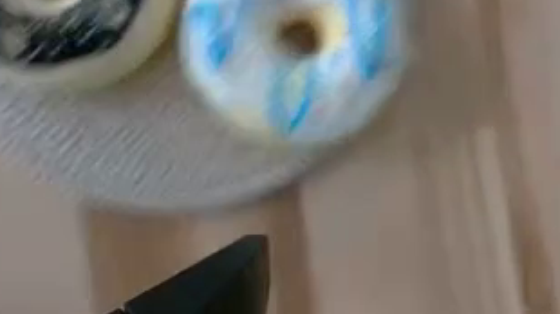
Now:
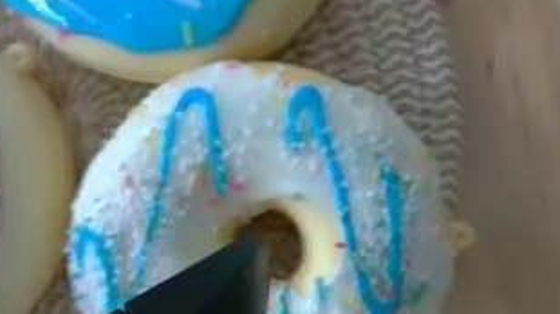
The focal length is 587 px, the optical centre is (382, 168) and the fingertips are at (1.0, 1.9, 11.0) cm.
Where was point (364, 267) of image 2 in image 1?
[360, 44]
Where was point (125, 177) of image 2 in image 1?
out of view
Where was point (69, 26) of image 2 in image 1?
out of view
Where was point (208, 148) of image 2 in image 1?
out of view
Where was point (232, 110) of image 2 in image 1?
out of view
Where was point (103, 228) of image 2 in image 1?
[211, 5]
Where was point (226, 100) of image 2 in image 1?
out of view
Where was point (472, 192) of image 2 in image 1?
[421, 26]
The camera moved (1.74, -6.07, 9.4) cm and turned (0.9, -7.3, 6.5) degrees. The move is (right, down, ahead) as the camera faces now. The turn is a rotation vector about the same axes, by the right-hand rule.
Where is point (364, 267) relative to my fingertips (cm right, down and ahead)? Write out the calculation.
Match in image 1: (360, 44)
Lens distortion: small
With the camera's turn undone = (360, 44) rotated by (-0.9, 7.3, -6.5) degrees = (421, 52)
Shift in y = 52 − 267 = -215 px
Pixels from centre = 52 − 168 = -116 px
Depth = (focal length × move down − pixels from centre × move ahead) / shift = (587 × (-6.07) − (-116) × 9.4) / (-215) = (-3563.09 − (-1090.4)) / (-215) = -2472.69 / (-215) = 11.5 cm
Right of the camera = (x − centre x) × depth / focal length = (364 − 382) × 11.5 / 587 = -0.4 cm
Down from the camera = (y − centre y) × depth / focal length = (267 − 168) × 11.5 / 587 = 1.9 cm
From the fingertips = (right, down, depth) − fingertips = (-0.4, 1.9, 11.5) − (1.0, 1.9, 11.0) = (-1.4, 0.0, 0.5) cm
Between the fingers? yes
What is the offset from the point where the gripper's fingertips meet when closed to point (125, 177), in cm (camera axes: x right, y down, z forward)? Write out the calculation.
Match in image 1: out of view, so can't triangulate
Estimated depth ≈ 11.7 cm
Right of the camera = (x − centre x) × depth / focal length = (125 − 382) × 11.7 / 587 = -5.1 cm
Down from the camera = (y − centre y) × depth / focal length = (177 − 168) × 11.7 / 587 = 0.2 cm
From the fingertips = (right, down, depth) − fingertips = (-5.1, 0.2, 11.7) − (1.0, 1.9, 11.0) = (-6.1, -1.7, 0.7) cm
Between the fingers? no
